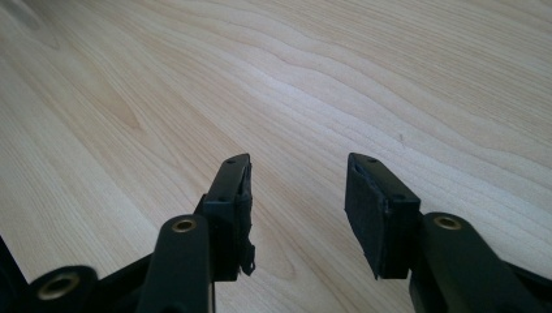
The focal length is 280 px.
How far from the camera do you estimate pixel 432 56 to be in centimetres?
18.8

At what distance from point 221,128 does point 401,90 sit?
12.3 cm

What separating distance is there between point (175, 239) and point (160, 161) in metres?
0.15

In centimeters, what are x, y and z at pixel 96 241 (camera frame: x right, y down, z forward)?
(-11.8, 5.7, 18.5)

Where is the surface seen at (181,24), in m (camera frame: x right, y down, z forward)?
(-0.083, -0.116, 0.248)

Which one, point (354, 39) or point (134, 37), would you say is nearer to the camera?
point (354, 39)

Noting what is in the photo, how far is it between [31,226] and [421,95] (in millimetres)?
281

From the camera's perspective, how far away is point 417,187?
6.28 inches

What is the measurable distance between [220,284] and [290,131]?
103 millimetres

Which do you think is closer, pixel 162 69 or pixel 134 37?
pixel 162 69

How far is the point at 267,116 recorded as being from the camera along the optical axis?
0.20 m

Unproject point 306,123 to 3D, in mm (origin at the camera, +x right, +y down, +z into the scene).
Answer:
(21, -22, 188)

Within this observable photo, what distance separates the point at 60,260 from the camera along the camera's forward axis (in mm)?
186

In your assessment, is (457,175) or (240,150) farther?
(240,150)

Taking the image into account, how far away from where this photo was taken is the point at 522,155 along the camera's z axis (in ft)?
0.51

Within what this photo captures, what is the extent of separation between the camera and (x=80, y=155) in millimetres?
215

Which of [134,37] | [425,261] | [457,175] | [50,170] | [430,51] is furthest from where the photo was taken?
[134,37]

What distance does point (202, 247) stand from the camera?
0.204 feet

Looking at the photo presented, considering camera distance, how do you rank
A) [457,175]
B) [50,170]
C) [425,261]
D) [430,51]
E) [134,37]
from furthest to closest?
[134,37], [50,170], [430,51], [457,175], [425,261]

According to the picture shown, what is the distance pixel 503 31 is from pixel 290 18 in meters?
0.15

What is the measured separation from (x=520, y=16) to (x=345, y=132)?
0.459 ft

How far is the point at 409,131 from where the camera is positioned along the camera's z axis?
0.17m

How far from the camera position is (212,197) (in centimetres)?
7.5
